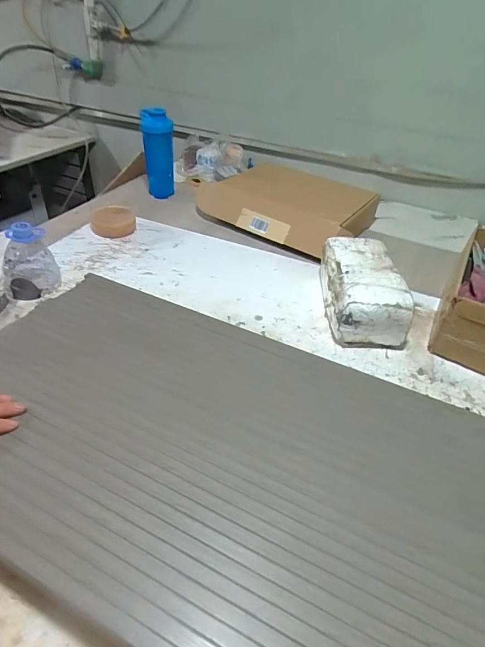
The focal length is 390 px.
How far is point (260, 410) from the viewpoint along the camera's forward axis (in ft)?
1.60

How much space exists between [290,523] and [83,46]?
2.13 metres

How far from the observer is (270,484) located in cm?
41.8

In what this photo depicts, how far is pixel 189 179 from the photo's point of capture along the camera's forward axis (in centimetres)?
133.3

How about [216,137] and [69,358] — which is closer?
[69,358]

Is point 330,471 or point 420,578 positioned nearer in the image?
point 420,578

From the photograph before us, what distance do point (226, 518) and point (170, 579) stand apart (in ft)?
0.24

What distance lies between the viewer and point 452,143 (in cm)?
116.6

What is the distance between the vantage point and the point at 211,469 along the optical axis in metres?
0.43

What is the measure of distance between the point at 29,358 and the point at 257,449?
345 millimetres

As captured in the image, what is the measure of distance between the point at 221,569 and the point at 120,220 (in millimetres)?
885

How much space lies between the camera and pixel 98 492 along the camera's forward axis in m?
0.40

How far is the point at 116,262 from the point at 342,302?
20.13 inches

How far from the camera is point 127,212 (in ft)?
3.36

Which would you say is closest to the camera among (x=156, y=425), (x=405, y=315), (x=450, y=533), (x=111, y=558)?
(x=111, y=558)

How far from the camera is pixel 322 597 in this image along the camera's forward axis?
342 mm

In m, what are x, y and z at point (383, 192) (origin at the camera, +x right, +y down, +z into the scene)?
(0.462, -0.429, 1.291)

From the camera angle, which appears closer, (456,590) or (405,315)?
(456,590)

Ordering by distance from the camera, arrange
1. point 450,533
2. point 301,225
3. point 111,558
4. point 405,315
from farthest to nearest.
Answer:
point 301,225 > point 405,315 > point 450,533 > point 111,558

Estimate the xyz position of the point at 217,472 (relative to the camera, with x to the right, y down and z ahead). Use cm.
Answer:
(-2.7, 16.1, 42.6)

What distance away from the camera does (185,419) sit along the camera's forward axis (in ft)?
1.56

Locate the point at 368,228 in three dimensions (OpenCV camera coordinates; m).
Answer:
(0.343, -0.257, 1.068)

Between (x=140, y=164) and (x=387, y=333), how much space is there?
125.3 cm
